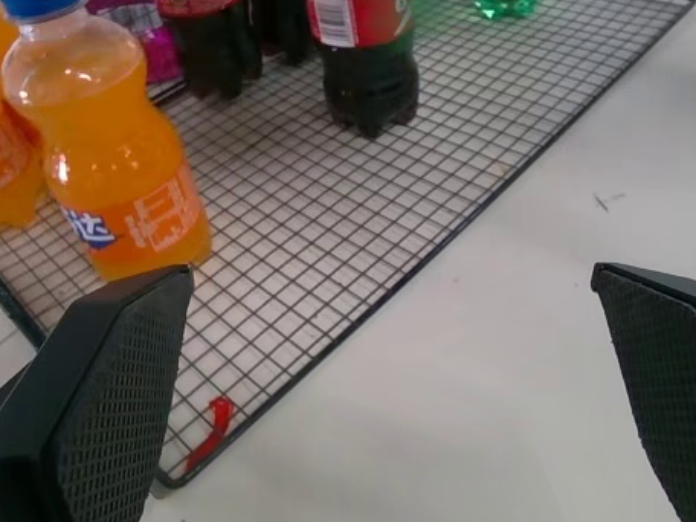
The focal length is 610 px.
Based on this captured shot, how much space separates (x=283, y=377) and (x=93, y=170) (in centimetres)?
11.9

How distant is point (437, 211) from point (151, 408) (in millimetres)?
252

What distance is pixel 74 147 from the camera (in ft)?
0.79

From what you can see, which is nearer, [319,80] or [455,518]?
[455,518]

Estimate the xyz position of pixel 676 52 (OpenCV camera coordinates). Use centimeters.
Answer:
(22.2, -14.1, 39.6)

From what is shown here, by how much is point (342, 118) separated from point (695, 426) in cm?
31.4

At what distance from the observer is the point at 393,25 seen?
1.049ft

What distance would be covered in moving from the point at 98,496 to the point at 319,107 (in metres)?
0.36

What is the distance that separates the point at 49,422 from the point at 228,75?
372 millimetres

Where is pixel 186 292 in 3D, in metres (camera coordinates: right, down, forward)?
(-0.027, 0.005, 0.102)

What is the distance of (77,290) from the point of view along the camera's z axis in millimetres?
315

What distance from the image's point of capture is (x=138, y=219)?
10.39 inches

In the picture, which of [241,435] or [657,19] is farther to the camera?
[657,19]

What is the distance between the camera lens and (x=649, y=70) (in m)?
0.39

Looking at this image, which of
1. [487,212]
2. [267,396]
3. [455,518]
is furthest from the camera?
[487,212]

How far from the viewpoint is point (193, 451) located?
242 mm

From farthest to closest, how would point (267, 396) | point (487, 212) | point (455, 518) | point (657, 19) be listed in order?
point (657, 19), point (487, 212), point (267, 396), point (455, 518)

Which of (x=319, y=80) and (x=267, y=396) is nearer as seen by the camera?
(x=267, y=396)

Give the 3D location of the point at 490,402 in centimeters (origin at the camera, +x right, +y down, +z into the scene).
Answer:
(5.6, 5.5, 24.0)

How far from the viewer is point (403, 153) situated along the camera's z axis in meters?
0.36

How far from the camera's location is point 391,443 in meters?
0.23

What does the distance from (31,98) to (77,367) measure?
0.20m

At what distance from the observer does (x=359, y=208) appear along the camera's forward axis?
33.0cm
